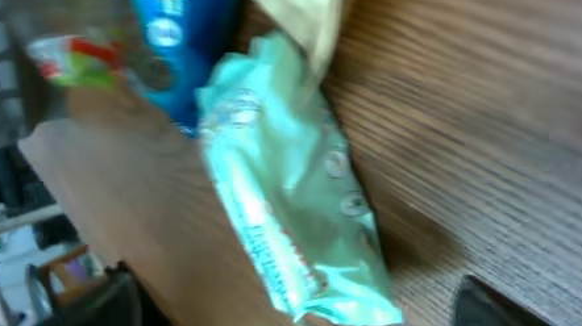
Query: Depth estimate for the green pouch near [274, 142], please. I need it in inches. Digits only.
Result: 6.2
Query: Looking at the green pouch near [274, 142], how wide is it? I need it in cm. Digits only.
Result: 5.3
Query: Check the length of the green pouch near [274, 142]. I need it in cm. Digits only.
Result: 11.6
